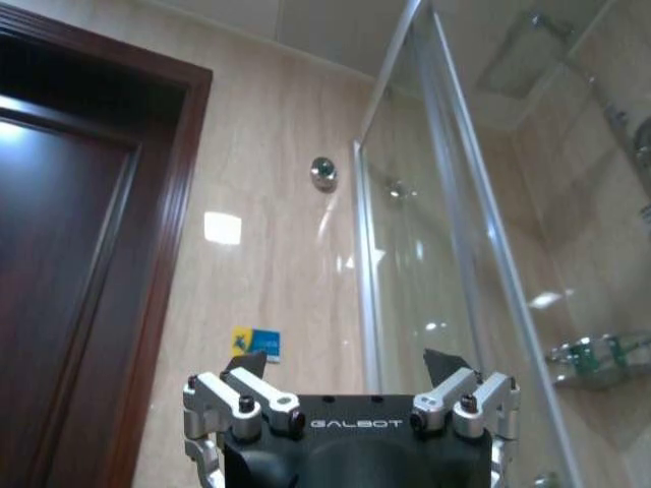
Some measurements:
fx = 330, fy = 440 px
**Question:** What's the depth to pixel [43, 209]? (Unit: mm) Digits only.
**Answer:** 909

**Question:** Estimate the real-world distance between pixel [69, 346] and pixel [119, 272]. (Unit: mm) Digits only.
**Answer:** 175

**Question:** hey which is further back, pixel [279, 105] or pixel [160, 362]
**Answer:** pixel [279, 105]

